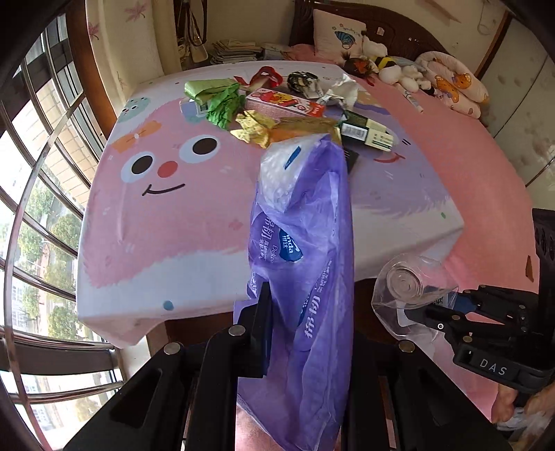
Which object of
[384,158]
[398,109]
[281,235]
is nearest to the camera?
[281,235]

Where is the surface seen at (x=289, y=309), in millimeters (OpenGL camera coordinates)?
(1, -33, -93)

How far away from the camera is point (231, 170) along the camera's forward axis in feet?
0.85

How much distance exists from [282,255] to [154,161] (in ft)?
0.90

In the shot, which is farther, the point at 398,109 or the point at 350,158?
the point at 398,109

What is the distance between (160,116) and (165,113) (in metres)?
0.01

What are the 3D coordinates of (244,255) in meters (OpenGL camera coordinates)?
(-0.042, -0.018, -0.212)

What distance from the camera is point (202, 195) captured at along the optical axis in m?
0.24

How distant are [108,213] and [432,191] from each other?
1.626 feet

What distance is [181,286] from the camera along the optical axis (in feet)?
0.62

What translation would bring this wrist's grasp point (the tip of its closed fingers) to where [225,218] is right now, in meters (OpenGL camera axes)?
(-0.067, 0.057, -0.097)

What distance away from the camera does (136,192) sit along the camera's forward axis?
0.23 m

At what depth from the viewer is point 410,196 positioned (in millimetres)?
277

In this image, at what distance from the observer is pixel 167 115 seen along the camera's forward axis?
0.31 meters

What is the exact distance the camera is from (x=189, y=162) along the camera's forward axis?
25.9 cm

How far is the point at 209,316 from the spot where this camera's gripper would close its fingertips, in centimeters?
11.7

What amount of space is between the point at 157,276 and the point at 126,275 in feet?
0.14

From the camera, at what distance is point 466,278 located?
407 mm

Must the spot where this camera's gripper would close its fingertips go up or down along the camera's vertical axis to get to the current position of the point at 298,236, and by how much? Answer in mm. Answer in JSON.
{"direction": "up", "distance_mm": 36}

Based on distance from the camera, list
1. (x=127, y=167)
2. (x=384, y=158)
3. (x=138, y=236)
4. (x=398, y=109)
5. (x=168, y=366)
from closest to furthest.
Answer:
1. (x=168, y=366)
2. (x=138, y=236)
3. (x=127, y=167)
4. (x=384, y=158)
5. (x=398, y=109)

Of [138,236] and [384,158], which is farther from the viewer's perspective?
[384,158]

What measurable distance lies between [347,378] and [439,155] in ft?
2.76

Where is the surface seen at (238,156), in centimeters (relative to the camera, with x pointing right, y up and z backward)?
(-6.5, 11.1, -27.1)

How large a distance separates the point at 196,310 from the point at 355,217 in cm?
20.5

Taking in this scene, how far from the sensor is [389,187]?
27.8 centimetres

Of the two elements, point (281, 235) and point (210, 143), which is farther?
point (210, 143)

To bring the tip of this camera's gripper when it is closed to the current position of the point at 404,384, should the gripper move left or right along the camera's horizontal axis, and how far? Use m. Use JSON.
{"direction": "right", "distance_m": 0.036}
